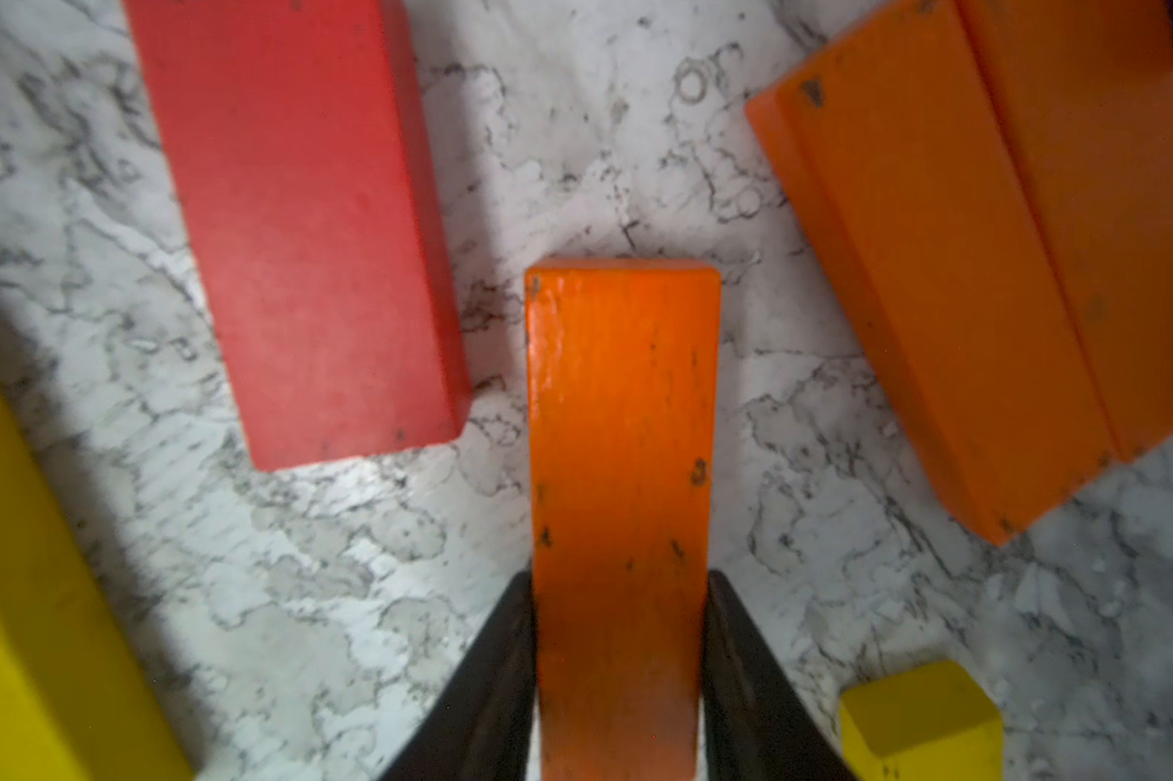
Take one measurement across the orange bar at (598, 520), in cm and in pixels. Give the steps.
True size ~ 2.8 cm
Edge pixels: (533, 520), (707, 520)
Apparent size = 707 - 533 = 174 px
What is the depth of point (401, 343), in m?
0.071
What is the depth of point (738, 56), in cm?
8.2
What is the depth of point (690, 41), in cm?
8.1
